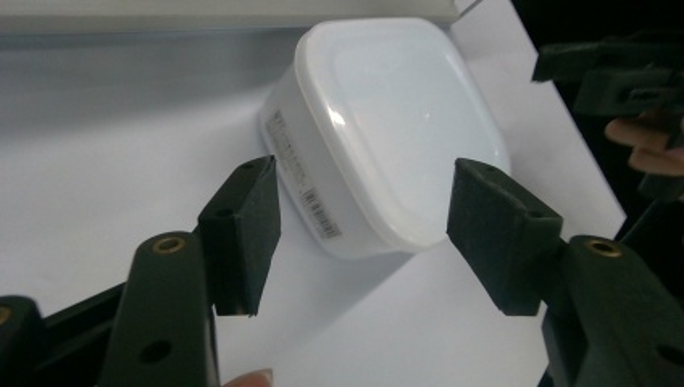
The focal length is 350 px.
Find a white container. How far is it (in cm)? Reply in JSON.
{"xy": [373, 115], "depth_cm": 15.5}
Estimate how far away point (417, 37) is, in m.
0.195
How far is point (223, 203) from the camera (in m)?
0.078
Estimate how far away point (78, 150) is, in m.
0.143
